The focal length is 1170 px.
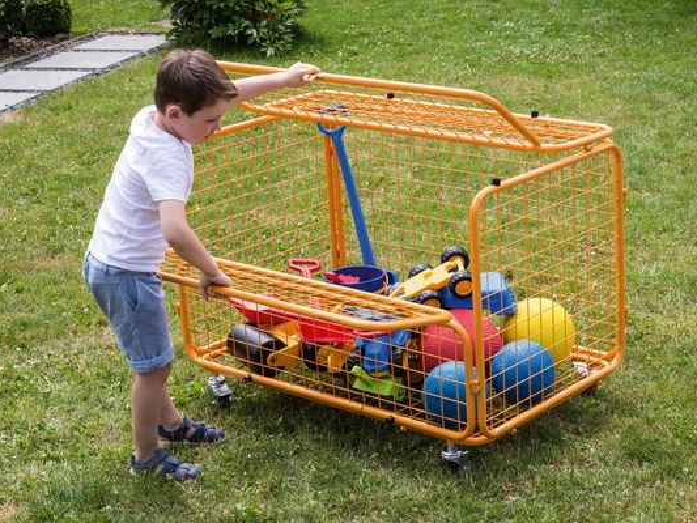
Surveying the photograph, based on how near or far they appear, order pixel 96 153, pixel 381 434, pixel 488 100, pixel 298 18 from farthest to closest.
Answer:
pixel 298 18
pixel 96 153
pixel 381 434
pixel 488 100

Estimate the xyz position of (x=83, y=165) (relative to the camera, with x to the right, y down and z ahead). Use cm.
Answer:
(-165, -60, 730)

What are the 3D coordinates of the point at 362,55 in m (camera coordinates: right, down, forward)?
(0.12, -1.72, 9.77)

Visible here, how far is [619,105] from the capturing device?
800 cm

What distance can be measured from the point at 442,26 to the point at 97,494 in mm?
7727

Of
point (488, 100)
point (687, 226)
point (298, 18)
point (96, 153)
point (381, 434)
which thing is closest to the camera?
point (488, 100)

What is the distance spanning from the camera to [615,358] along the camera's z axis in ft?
13.8

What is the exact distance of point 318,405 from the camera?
169 inches

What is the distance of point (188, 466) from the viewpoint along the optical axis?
12.6 ft

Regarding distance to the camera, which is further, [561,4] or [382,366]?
[561,4]

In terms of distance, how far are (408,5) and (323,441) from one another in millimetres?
8323

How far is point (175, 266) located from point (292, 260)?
71 centimetres

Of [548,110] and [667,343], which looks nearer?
[667,343]

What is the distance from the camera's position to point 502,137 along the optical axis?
3757 mm

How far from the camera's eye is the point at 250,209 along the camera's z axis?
6192mm

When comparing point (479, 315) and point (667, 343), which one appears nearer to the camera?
point (479, 315)

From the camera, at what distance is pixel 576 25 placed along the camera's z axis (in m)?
10.4

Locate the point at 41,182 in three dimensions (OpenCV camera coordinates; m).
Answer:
(-1.83, -0.47, 7.01)

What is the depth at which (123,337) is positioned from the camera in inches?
147

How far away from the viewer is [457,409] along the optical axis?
384 centimetres

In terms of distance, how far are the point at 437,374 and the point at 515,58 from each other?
600cm

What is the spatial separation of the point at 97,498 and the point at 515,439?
139 centimetres

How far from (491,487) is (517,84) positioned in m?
5.44
